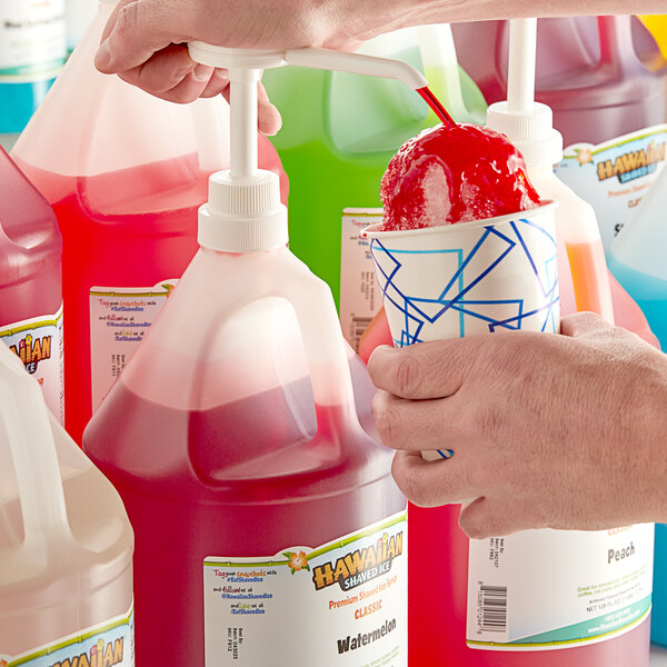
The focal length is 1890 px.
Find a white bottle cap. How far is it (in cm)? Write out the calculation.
Position in the image: (242, 213)
Endpoints: (199, 226), (281, 203)
Apparent size = √((281 - 199)² + (226 - 203)²) = 85 px
Real size ≈ 4.3 cm
Depth = focal length · real size / apparent size = 1890 · 4.3 / 85 = 95.6 cm
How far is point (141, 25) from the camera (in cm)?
92.3
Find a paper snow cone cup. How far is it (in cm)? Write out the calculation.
Position in the image: (469, 278)
Endpoints: (380, 289), (556, 265)
Apparent size = √((556 - 380)² + (289 - 265)²) = 178 px
Real size ≈ 8.2 cm
Depth = focal length · real size / apparent size = 1890 · 8.2 / 178 = 87.1 cm
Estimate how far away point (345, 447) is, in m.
0.96
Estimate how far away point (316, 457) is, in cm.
95.5
